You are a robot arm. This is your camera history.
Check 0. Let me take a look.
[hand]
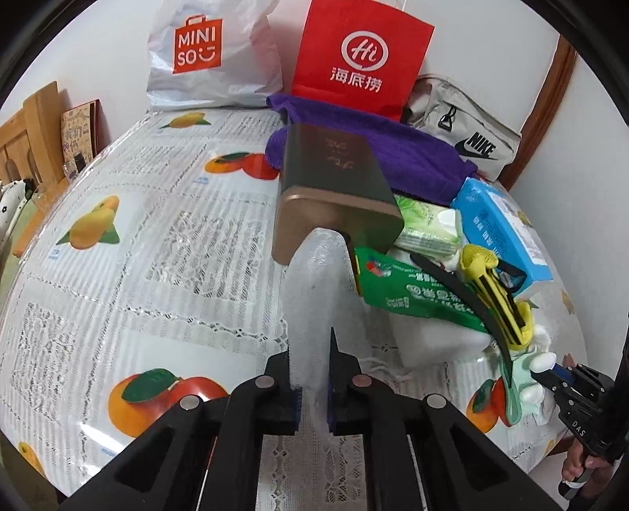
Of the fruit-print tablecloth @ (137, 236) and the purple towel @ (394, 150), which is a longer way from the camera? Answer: It would be the purple towel.
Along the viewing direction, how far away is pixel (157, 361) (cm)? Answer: Somewhere near 11.3 cm.
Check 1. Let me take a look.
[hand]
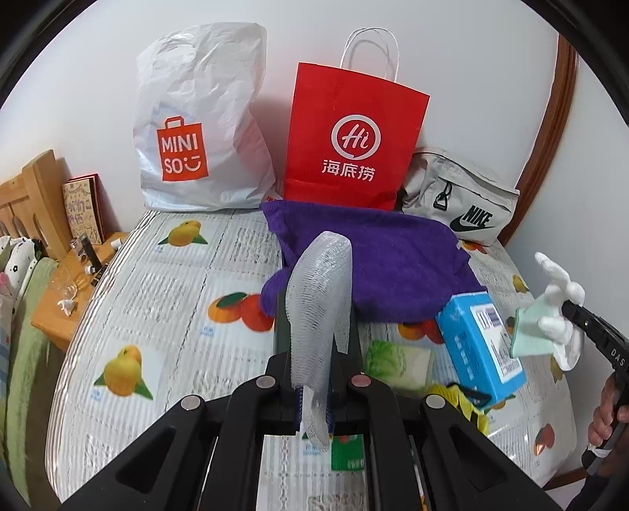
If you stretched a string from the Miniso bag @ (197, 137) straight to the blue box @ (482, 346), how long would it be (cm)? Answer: Roughly 46.7 cm.
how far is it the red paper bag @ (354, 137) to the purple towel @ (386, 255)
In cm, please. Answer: Looks like 21.2 cm.
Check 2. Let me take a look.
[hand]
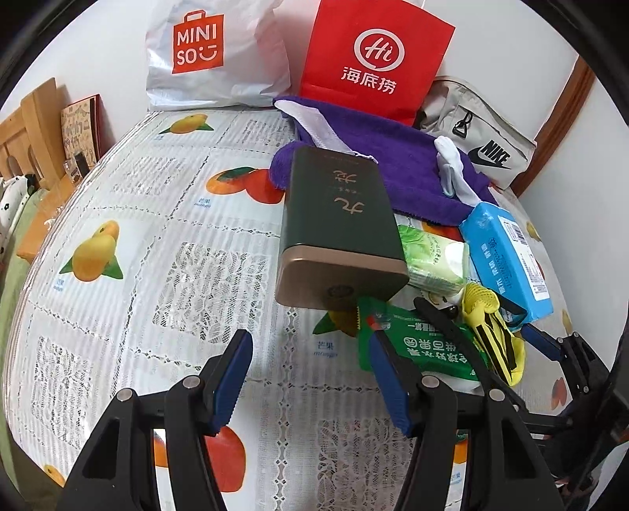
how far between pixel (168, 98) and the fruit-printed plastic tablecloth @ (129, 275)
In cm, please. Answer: 33.4 cm or so.
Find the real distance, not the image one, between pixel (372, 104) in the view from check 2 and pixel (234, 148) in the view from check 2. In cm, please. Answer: That's roughly 27.4 cm.
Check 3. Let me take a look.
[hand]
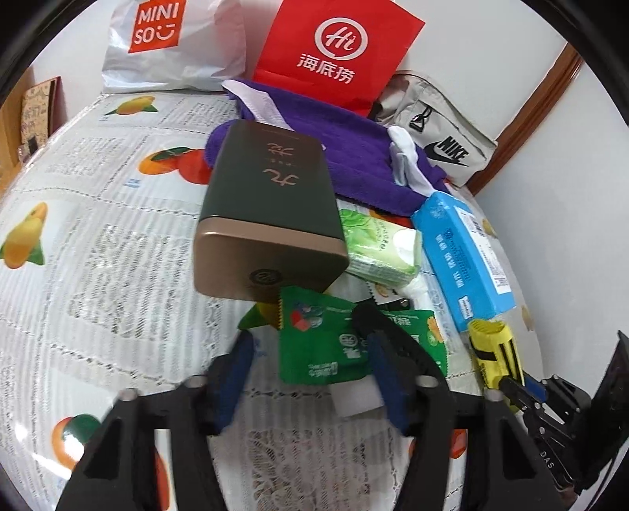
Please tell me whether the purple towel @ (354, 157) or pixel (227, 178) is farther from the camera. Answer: The purple towel @ (354, 157) sits farther back.
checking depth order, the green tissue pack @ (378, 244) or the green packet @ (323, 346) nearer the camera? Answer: The green packet, by the look of it.
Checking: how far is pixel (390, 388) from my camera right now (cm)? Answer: It's roughly 8.0 cm from the lens.
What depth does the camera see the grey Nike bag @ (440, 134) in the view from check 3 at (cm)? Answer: Around 39.0 cm.
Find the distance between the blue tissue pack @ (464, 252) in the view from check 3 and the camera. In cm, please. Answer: It's 21.5 cm away.
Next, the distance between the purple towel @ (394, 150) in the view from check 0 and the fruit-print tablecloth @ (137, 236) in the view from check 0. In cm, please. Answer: Around 38.6 cm.
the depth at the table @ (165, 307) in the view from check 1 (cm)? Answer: 26.6 cm.
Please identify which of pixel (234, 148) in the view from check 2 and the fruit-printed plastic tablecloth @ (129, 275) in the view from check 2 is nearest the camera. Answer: That would be the fruit-printed plastic tablecloth @ (129, 275) in the view from check 2.
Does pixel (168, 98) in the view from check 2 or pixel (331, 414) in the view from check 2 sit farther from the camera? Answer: Pixel (168, 98) in the view from check 2 sits farther back.
